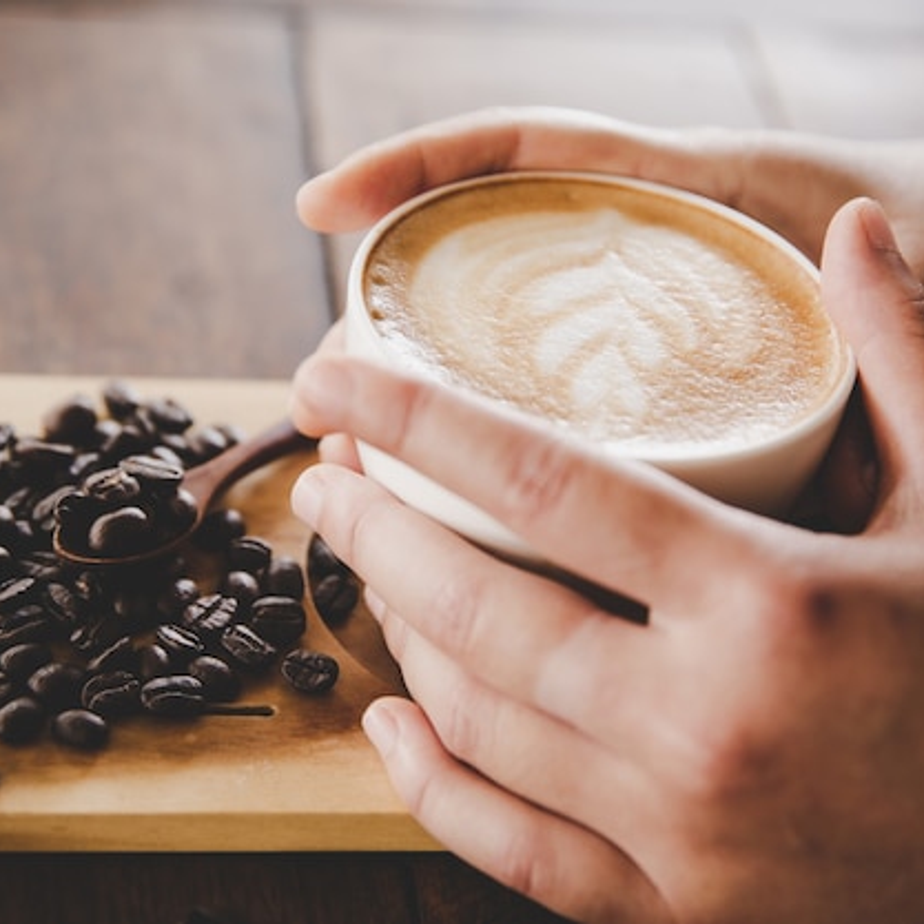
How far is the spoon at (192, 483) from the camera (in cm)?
43.4
